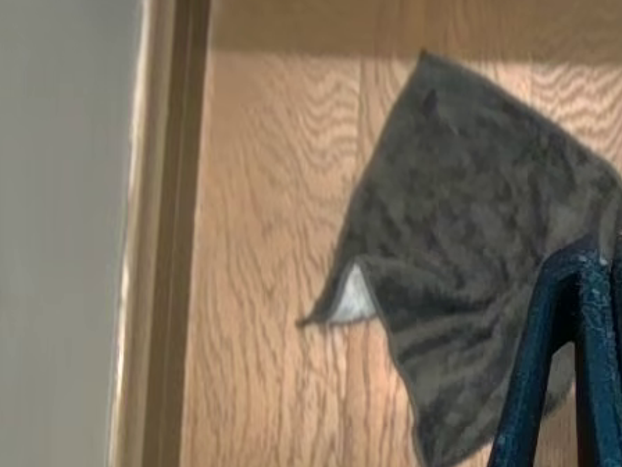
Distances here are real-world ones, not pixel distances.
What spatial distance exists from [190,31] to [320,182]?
0.465 feet

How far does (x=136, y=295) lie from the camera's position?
2.078 ft

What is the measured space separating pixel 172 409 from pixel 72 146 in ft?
0.658

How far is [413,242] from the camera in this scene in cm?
66.2

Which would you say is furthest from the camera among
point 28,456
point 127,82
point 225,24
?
point 225,24

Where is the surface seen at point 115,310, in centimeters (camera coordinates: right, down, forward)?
(-12.0, 5.1, 62.1)

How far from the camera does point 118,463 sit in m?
0.613

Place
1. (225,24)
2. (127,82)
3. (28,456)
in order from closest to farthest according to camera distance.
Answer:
(28,456), (127,82), (225,24)

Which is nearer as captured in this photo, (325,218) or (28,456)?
(28,456)

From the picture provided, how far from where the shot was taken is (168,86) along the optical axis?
0.674m

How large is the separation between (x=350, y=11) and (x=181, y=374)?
295mm

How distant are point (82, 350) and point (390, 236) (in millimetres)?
219

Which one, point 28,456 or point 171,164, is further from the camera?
point 171,164

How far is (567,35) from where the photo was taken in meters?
0.664

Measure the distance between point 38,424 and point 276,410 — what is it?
0.589 ft

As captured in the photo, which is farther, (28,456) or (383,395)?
(383,395)

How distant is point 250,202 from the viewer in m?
0.699

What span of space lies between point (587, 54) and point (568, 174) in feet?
0.303

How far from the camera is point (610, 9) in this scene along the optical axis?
2.161ft

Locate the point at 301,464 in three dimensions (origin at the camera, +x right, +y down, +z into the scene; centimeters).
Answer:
(-0.5, 16.6, 65.6)

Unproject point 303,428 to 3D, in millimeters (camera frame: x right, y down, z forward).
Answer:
(-4, 141, 661)

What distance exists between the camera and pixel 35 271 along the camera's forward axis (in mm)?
534

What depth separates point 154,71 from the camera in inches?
26.18
